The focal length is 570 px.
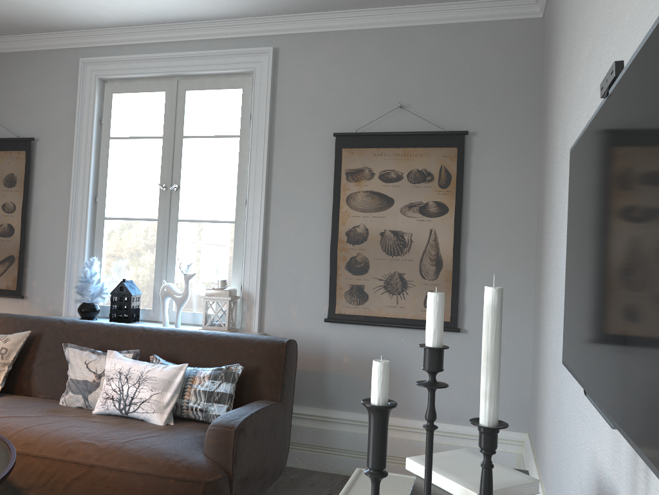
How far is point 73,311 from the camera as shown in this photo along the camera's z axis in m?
3.89

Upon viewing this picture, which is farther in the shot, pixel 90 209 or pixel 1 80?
pixel 1 80

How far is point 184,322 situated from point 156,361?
85 cm

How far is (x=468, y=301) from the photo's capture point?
3.22m

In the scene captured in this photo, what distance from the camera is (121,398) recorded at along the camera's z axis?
106 inches

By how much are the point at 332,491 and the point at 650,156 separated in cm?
273

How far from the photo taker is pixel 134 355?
286 centimetres

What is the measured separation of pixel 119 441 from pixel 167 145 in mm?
2088

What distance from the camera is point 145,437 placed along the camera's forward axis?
7.97 ft

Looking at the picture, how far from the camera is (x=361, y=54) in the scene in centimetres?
346

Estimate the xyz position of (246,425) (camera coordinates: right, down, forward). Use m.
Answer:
(-0.35, 0.77, 2.42)

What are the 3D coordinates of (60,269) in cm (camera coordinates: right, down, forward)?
(-187, 18, 396)

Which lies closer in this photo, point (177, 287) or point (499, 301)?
point (499, 301)

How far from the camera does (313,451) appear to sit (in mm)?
3386

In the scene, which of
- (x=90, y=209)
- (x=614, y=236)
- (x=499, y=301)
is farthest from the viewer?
(x=90, y=209)

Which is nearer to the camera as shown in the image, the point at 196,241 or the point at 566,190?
the point at 566,190

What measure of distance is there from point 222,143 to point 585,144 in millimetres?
2742

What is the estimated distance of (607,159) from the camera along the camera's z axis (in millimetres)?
1097

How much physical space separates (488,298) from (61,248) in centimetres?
374

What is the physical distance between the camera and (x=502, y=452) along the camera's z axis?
122 inches

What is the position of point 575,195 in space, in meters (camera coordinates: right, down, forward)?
(0.64, -0.13, 1.50)

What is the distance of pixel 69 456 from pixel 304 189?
1.91 meters

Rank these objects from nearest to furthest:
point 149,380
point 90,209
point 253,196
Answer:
point 149,380 → point 253,196 → point 90,209
